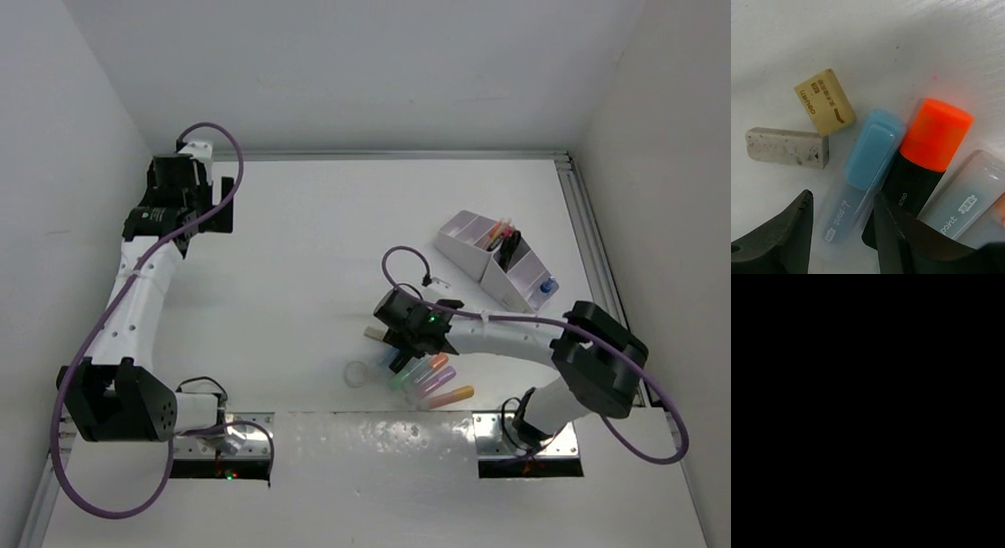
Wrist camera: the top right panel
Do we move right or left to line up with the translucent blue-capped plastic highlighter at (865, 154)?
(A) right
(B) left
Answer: A
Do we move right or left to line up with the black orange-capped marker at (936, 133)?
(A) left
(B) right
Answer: B
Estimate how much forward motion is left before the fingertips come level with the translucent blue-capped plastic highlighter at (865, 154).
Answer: 0.8 inches.
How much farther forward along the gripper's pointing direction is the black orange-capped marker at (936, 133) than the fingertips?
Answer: 0.7 inches.
